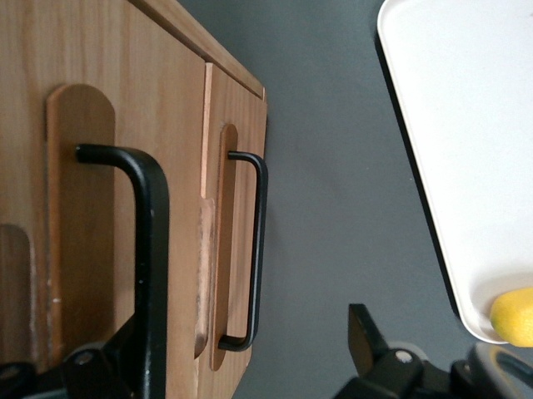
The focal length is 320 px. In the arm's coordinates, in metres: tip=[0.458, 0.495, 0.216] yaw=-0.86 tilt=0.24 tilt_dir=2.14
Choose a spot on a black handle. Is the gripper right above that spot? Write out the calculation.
Black handle: at (145, 362)
Where the gripper would land: (309, 225)
Error right in the image ≈ -0.024 m
Error up in the image ≈ 0.000 m
Image right, in the arm's axes = (cos(yaw), sin(yaw)) = (cos(-0.86), sin(-0.86)) = (0.652, -0.758)
Image up, in the arm's axes = (-sin(yaw), cos(yaw)) = (0.758, 0.652)
Move = error right × image right + error up × image up = -0.024 × (0.652, -0.758) + 0.000 × (0.758, 0.652) = (-0.016, 0.018) m
New position = tip + move = (0.458, 0.495) + (-0.016, 0.018) = (0.442, 0.513) m
Distance to move = √((-0.016)² + 0.018²) = 0.024 m
Lined up (within 0.02 m)? 0.024 ≥ 0.02, so no
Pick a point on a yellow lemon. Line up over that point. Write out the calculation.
Yellow lemon: at (511, 311)
Where the gripper would land: (309, 225)
Error right in the image ≈ 0.198 m
Error up in the image ≈ -0.073 m
Image right, in the arm's axes = (cos(yaw), sin(yaw)) = (cos(-0.86), sin(-0.86)) = (0.652, -0.758)
Image up, in the arm's axes = (-sin(yaw), cos(yaw)) = (0.758, 0.652)
Move = error right × image right + error up × image up = 0.198 × (0.652, -0.758) + (-0.073) × (0.758, 0.652) = (0.074, -0.198) m
New position = tip + move = (0.458, 0.495) + (0.074, -0.198) = (0.532, 0.297) m
Distance to move = √(0.074² + (-0.198)²) = 0.211 m
Lined up to begin with (within 0.02 m)? 0.211 ≥ 0.02, so no
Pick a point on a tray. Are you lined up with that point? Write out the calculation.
Tray: at (460, 54)
Where the gripper would land: (309, 225)
Error right in the image ≈ 0.156 m
Error up in the image ≈ 0.180 m
Image right, in the arm's axes = (cos(yaw), sin(yaw)) = (cos(-0.86), sin(-0.86)) = (0.652, -0.758)
Image up, in the arm's axes = (-sin(yaw), cos(yaw)) = (0.758, 0.652)
Move = error right × image right + error up × image up = 0.156 × (0.652, -0.758) + 0.180 × (0.758, 0.652) = (0.238, -0.001) m
New position = tip + move = (0.458, 0.495) + (0.238, -0.001) = (0.696, 0.494) m
Distance to move = √(0.238² + (-0.001)²) = 0.238 m
Lined up (within 0.02 m)? 0.238 ≥ 0.02, so no
